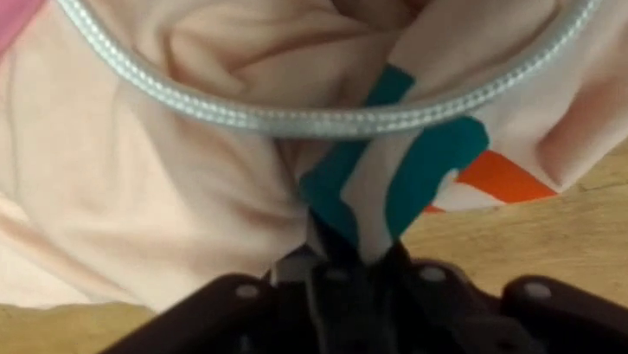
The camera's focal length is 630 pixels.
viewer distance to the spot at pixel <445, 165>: 14.8 centimetres.
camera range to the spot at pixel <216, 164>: 15.9 centimetres.
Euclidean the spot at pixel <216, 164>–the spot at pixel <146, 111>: 2.3 centimetres.
